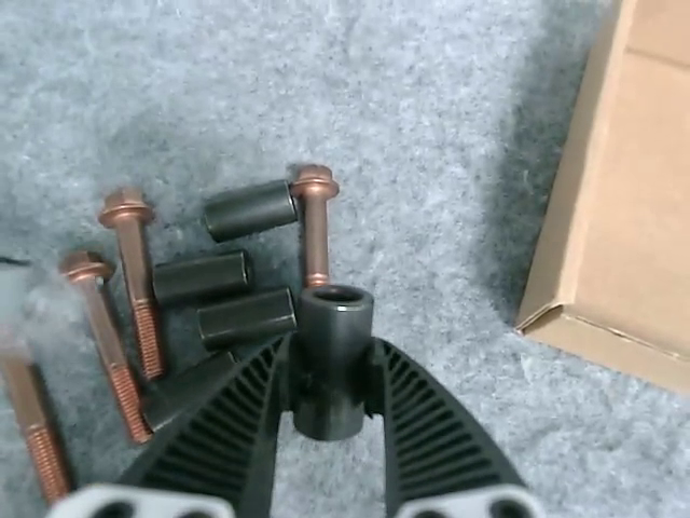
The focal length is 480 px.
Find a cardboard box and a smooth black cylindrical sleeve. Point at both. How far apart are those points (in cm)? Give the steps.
Cardboard box: at (607, 299), depth: about 18.6 cm
Smooth black cylindrical sleeve: at (238, 213), depth: about 18.6 cm
Gap in the image plane: about 14.5 cm
Depth gap = 18.6 - 18.6 = 0.0 cm
Distance = sqrt(gap in the image plane^2 + depth gap^2) = sqrt(14.5^2 + 0.0^2) = 14.5 cm
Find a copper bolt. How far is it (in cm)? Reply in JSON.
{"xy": [84, 269], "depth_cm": 17.8}
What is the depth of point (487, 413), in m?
0.170
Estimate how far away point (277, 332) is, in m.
0.172
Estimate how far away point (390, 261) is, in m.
0.191
